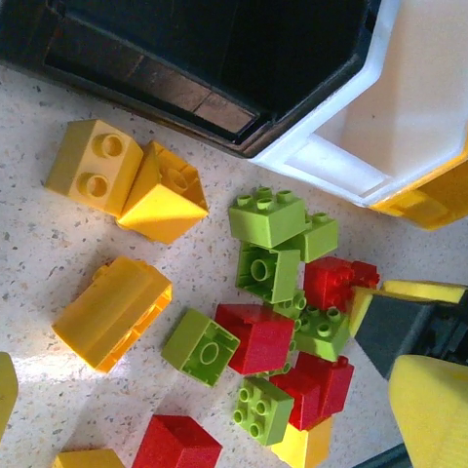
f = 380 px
Hey, how wide's the lime green studded lego at [199, 348]?
0.036 meters
i wonder if the glossy yellow-orange block at [130, 292] is wider than 0.03 meters
Answer yes or no.
yes
What's the camera's distance to the glossy yellow-orange block at [130, 292]?
0.161 meters
